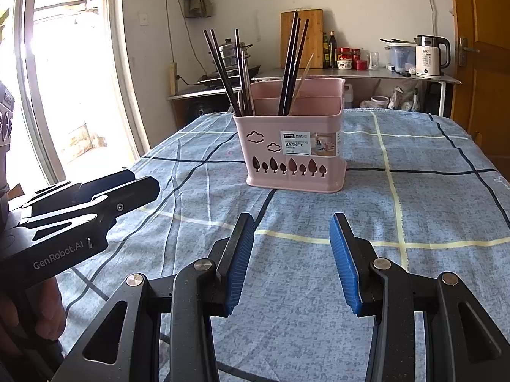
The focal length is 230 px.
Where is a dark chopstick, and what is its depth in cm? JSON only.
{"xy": [214, 49], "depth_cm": 27.9}
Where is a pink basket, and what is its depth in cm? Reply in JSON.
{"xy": [294, 151], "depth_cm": 30.8}
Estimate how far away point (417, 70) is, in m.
1.088
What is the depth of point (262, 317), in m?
0.167
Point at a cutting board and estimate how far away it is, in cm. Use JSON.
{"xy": [313, 44], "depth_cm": 146.3}
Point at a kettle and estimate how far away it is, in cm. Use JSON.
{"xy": [429, 65], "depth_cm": 101.0}
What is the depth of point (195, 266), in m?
0.074
